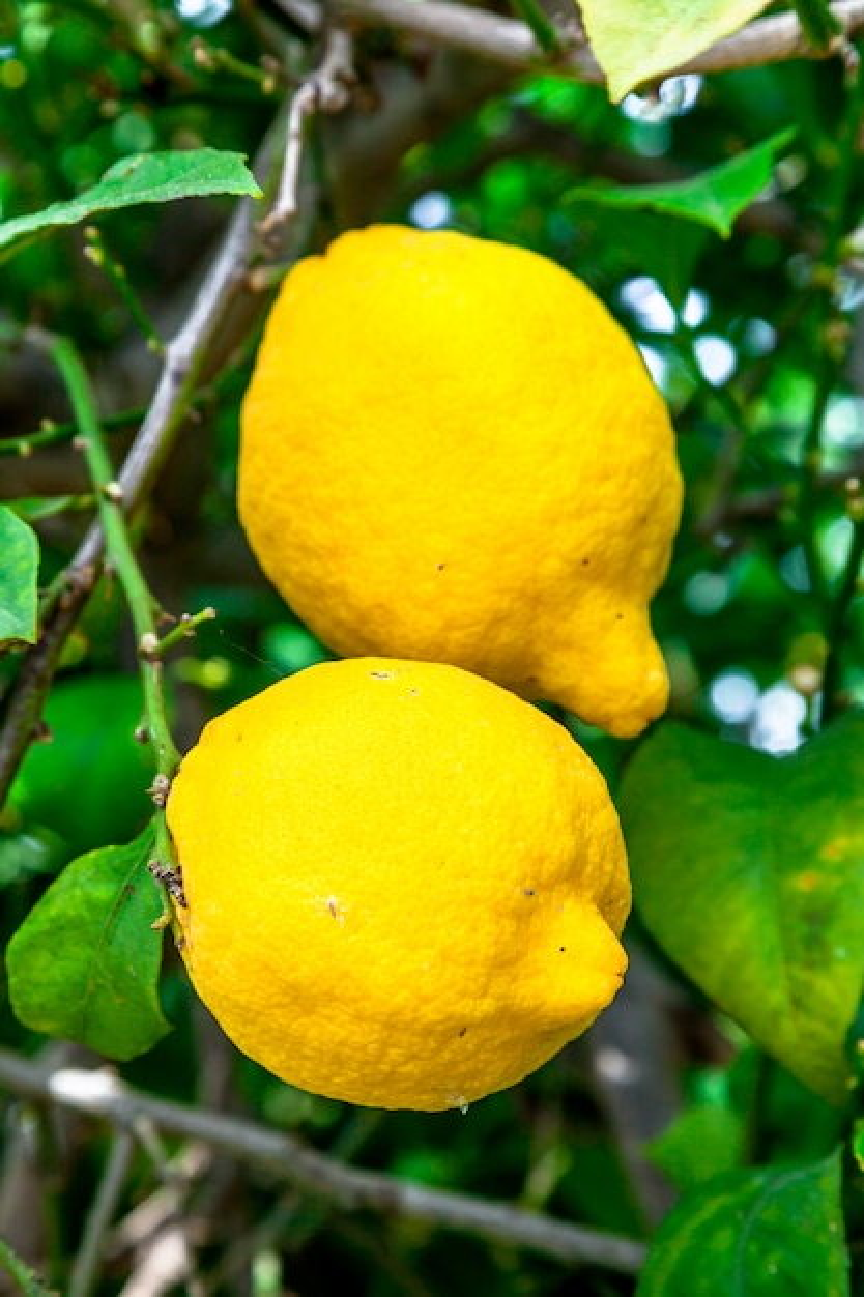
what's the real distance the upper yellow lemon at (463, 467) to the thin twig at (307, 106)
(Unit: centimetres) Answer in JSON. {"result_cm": 10.8}
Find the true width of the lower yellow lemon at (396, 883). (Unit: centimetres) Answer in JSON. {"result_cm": 6.8}
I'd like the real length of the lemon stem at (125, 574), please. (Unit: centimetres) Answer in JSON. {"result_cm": 9.3}
